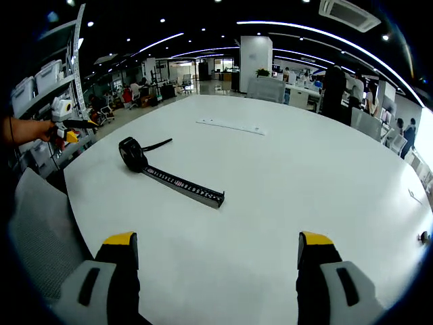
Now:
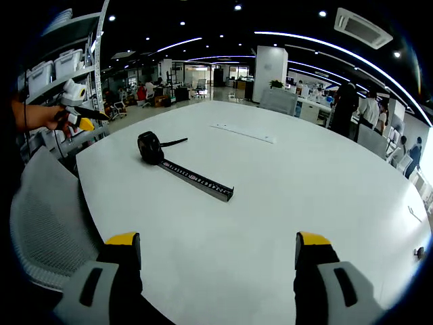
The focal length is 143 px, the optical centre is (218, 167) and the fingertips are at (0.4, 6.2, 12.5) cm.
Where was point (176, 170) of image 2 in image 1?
[161, 177]
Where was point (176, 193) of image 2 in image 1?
[163, 203]
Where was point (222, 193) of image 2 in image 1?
[212, 200]
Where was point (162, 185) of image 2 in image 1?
[147, 195]
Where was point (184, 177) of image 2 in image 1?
[170, 183]
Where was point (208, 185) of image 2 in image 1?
[196, 191]
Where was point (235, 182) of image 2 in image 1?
[225, 184]
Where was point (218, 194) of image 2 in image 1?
[208, 201]
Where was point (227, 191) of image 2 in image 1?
[217, 196]
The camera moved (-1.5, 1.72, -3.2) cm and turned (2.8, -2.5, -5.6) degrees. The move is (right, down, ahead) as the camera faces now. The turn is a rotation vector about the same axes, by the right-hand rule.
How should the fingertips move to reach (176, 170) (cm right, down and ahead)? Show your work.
Match in image 1: (161, 177)
Lens distortion: small
With the camera's turn undone = (161, 177) rotated by (-2.8, 2.5, 5.6) degrees = (167, 179)
Parallax in x = 167 - 176 = -9 px, too small to triangulate
Estimated depth ≈ 35.3 cm
Right of the camera ≈ -10.8 cm
Down from the camera ≈ 0.9 cm
From the fingertips = (right, down, depth) - fingertips = (-10.8, 0.9, 35.3) - (0.4, 6.2, 12.5) = (-11.2, -5.3, 22.8) cm
If I closed now, would that point be between the fingertips? no
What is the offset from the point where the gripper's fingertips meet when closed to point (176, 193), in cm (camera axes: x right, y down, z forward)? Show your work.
Match in image 1: (163, 203)
Lens distortion: small
With the camera's turn undone = (163, 203) rotated by (-2.8, 2.5, 5.6) degrees = (166, 205)
Parallax in y = 205 - 193 = 12 px
Pixels from centre = 205 - 167 = 38 px
Depth = (focal length · move down - pixels from centre · move ahead) / parallax = (143 · 1.72 - 38 · (-3.2)) / 12 = (245.96 - (-121.6)) / 12 = 367.56 / 12 = 30.6 cm
Right of the camera ≈ -9.3 cm
Down from the camera ≈ 5.9 cm
From the fingertips = (right, down, depth) - fingertips = (-9.3, 5.9, 30.6) - (0.4, 6.2, 12.5) = (-9.7, -0.3, 18.1) cm
If I closed now, would that point be between the fingertips? no
